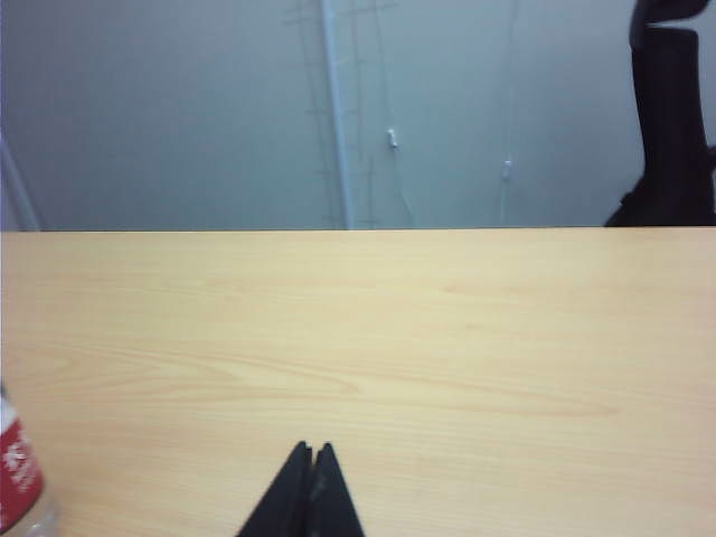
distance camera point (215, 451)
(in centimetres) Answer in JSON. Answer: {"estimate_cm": 37.3}
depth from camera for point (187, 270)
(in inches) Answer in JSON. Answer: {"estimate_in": 27.7}
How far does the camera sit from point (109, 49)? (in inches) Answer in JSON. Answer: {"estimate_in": 79.5}
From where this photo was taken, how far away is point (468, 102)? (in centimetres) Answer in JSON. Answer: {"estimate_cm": 176.6}
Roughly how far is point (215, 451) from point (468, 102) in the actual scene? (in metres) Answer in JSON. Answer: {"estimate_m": 1.629}
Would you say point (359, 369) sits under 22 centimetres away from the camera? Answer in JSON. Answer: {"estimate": false}
